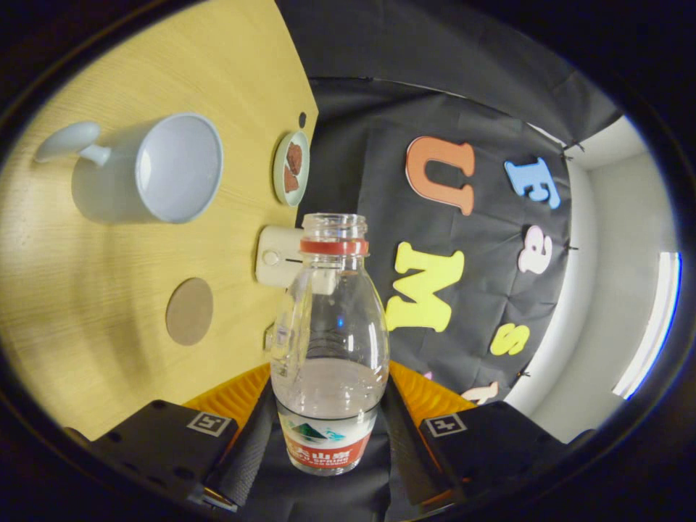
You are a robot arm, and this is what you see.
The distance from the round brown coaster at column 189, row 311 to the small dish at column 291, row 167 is 0.44 metres.
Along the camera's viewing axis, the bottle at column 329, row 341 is 0.09 metres out.
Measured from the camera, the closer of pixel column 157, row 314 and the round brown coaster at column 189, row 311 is pixel column 157, row 314.
